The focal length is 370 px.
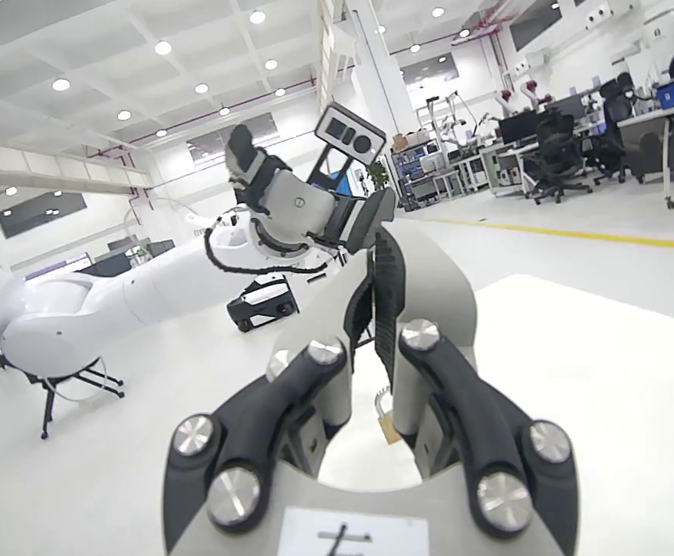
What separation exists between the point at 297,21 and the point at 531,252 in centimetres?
458.3

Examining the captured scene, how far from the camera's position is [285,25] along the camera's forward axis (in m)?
4.948

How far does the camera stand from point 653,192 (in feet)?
9.700

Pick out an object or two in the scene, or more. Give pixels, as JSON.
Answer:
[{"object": "padlock", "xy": [386, 421]}]

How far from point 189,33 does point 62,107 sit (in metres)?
2.204

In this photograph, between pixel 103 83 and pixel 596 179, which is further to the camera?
pixel 103 83

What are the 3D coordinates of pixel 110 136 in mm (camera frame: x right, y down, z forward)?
(-3887, -2435, 6171)

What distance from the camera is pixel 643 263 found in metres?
1.943

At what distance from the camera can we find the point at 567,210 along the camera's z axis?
3526 mm

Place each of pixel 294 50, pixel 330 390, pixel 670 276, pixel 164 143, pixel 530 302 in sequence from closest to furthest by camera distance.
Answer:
pixel 330 390 < pixel 530 302 < pixel 670 276 < pixel 294 50 < pixel 164 143

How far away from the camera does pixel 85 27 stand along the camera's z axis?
374.5 centimetres

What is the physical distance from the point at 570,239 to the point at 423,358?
3.245 m

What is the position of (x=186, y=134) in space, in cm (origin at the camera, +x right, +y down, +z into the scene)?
(-264.9, -256.9, 640.8)

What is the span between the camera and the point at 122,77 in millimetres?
4837

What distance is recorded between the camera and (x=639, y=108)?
319.2 cm

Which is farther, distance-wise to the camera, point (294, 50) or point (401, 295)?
point (294, 50)

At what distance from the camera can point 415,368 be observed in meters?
0.084

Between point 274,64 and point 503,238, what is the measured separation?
15.695 ft
